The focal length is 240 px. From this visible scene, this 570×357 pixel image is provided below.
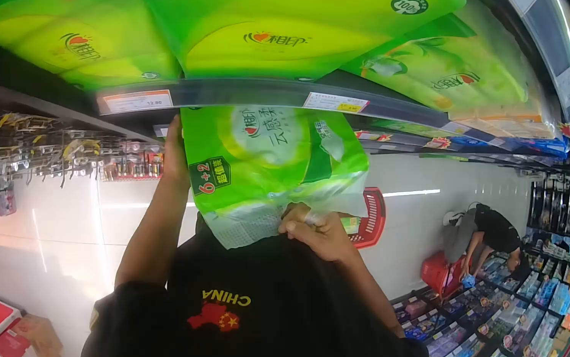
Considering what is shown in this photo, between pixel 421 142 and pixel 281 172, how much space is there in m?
1.032

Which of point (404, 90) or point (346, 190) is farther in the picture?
point (346, 190)

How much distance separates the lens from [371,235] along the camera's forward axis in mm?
1229

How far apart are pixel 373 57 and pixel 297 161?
194 mm

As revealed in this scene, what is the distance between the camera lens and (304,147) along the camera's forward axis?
384mm

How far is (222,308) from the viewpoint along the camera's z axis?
0.209 meters

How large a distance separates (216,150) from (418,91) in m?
0.335

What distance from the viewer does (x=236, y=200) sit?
0.346 metres

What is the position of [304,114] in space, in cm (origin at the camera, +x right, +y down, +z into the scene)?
(3.8, -11.9, 42.6)

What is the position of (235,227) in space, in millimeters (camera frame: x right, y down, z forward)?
(-79, 79, 369)

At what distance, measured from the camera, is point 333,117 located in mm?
433

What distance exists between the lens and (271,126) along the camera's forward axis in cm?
39.6

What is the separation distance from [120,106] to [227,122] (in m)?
0.187

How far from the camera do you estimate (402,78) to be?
0.916 feet

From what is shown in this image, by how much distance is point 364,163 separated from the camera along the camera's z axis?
396mm

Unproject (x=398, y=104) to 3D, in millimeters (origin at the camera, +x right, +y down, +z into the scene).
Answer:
(193, -124, 352)

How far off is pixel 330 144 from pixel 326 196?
8.8cm

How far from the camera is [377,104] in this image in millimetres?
349

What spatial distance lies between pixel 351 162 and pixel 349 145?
3.5 cm
